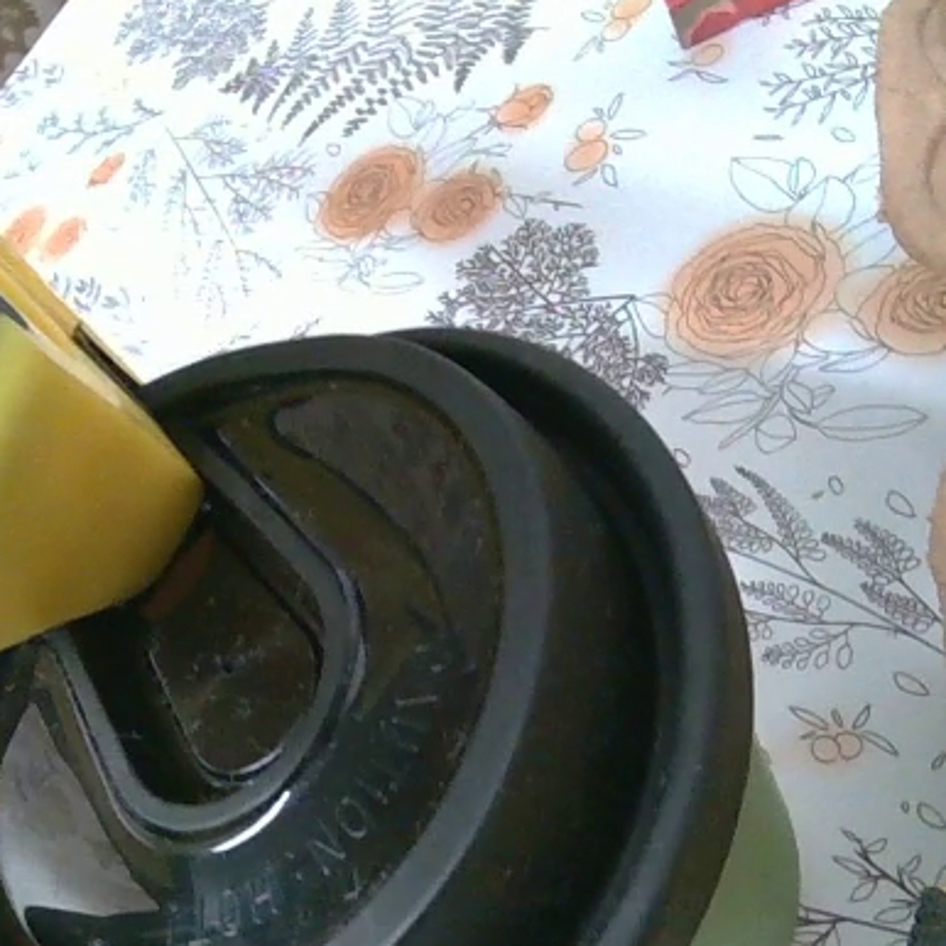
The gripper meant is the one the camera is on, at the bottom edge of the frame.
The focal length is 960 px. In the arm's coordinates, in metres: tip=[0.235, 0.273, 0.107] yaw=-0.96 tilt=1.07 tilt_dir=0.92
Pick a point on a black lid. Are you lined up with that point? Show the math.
Black lid: pixel (336, 839)
Spot straight below the gripper: (445, 939)
Offset right in the picture ≈ 0.001 m
Offset up in the picture ≈ 0.005 m
Picture right, in the arm's axes = (cos(yaw), sin(yaw)) = (cos(-0.96), sin(-0.96)) = (0.574, -0.819)
Picture up, in the arm's axes = (-sin(yaw), cos(yaw)) = (0.819, 0.574)
Move = offset right * picture right + offset up * picture up = 0.001 * (0.574, -0.819) + 0.005 * (0.819, 0.574) = (0.005, 0.002) m
Goal = tip + move = (0.235, 0.273) + (0.005, 0.002) = (0.240, 0.275) m
Length of the move = sqrt(0.005^2 + 0.002^2) = 0.005 m
Lined up (within 0.02 m)? 0.005 < 0.02, so yes
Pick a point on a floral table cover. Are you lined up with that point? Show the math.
Floral table cover: pixel (221, 165)
Spot straight below the gripper: (445, 939)
Offset right in the picture ≈ -0.141 m
Offset up in the picture ≈ 0.321 m
Picture right, in the arm's axes = (cos(yaw), sin(yaw)) = (cos(-0.96), sin(-0.96)) = (0.574, -0.819)
Picture up, in the arm's axes = (-sin(yaw), cos(yaw)) = (0.819, 0.574)
Move = offset right * picture right + offset up * picture up = -0.141 * (0.574, -0.819) + 0.321 * (0.819, 0.574) = (0.182, 0.300) m
Goal = tip + move = (0.235, 0.273) + (0.182, 0.300) = (0.417, 0.573) m
Length of the move = sqrt(0.182^2 + 0.300^2) = 0.351 m
Lined up (within 0.02 m)? 0.351 >= 0.02, so no
